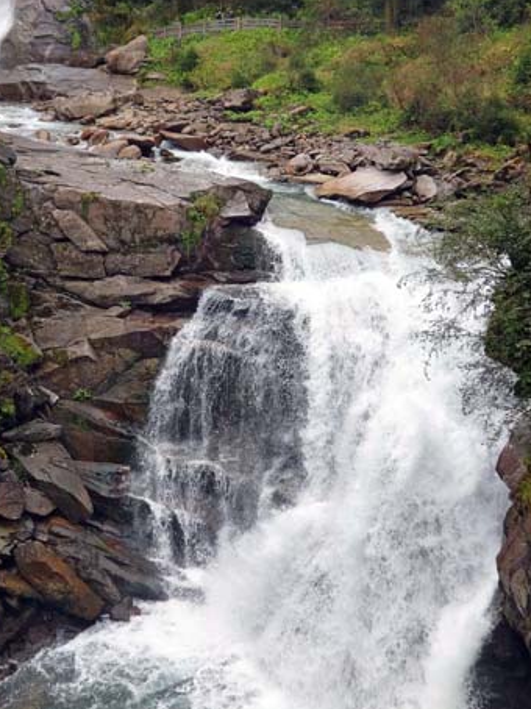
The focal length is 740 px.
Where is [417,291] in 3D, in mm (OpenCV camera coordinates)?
(3177, -1346, 15716)

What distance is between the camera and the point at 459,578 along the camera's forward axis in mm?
12243

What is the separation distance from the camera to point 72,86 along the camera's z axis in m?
30.7

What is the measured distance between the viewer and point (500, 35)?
2894cm

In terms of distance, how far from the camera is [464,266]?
1085cm

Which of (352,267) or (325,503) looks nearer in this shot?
(325,503)

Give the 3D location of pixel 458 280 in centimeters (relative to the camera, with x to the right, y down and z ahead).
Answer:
(276, -108, 1079)

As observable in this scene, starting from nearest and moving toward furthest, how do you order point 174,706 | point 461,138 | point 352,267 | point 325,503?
point 174,706 < point 325,503 < point 352,267 < point 461,138

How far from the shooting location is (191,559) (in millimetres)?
14377

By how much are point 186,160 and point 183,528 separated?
41.6 feet

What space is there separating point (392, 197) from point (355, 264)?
474 centimetres

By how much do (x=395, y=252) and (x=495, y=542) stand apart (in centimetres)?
746

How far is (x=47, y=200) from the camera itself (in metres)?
16.4

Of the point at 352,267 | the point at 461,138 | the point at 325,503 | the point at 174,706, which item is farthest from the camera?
the point at 461,138

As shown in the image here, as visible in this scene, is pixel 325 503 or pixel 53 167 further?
pixel 53 167

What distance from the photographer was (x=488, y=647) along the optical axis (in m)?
11.3

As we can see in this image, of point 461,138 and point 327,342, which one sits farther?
point 461,138

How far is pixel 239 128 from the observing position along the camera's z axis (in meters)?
26.5

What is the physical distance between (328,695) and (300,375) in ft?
19.0

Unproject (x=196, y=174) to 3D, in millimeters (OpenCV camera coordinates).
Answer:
(-1848, -4804, 19340)

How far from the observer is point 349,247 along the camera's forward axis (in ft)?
56.7

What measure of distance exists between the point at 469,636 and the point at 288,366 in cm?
592

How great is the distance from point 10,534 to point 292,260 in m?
8.51
